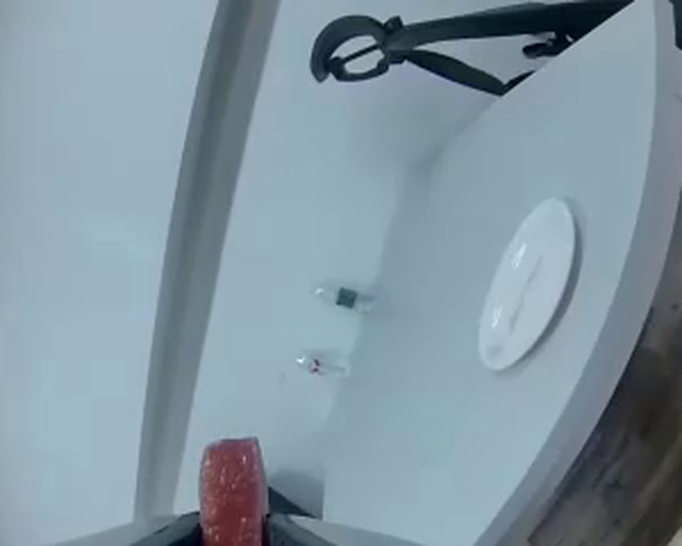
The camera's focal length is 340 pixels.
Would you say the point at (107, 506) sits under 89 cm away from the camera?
No.
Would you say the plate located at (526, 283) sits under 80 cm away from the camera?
Yes.
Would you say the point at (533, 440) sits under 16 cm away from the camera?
No.
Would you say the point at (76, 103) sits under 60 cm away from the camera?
No.
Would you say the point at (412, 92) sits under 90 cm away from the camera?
No.
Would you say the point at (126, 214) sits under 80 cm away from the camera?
No.
